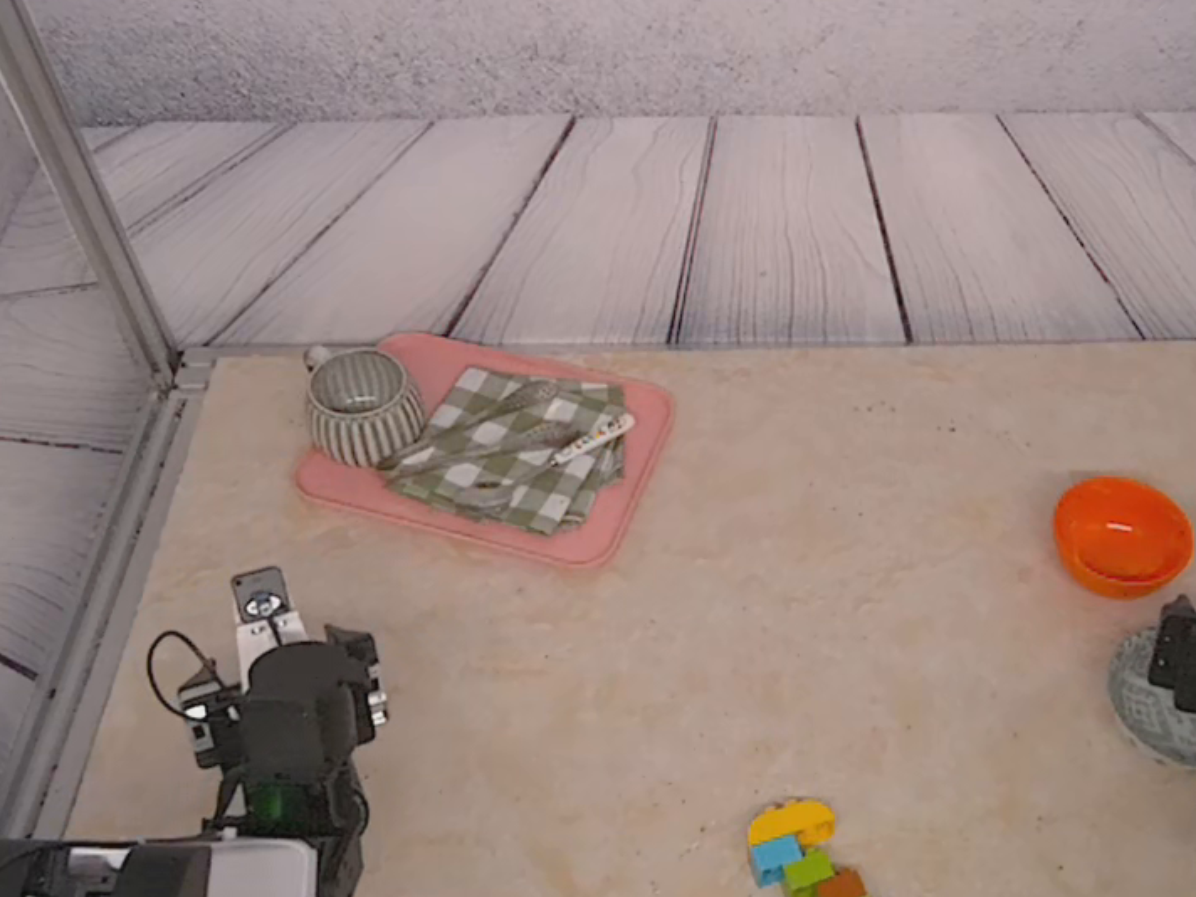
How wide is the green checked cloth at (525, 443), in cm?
17.8
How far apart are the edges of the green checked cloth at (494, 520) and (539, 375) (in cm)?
15.2
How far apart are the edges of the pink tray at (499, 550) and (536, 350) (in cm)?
22.1
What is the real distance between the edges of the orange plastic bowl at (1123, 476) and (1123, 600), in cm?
10.7
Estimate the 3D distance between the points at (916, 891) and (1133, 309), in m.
0.632
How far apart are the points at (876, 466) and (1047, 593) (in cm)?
19.2
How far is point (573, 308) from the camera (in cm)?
123.9
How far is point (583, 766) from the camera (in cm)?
96.9
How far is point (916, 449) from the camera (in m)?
1.167
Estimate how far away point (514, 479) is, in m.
1.124
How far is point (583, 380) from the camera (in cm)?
120.2
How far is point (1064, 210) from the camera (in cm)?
116.3
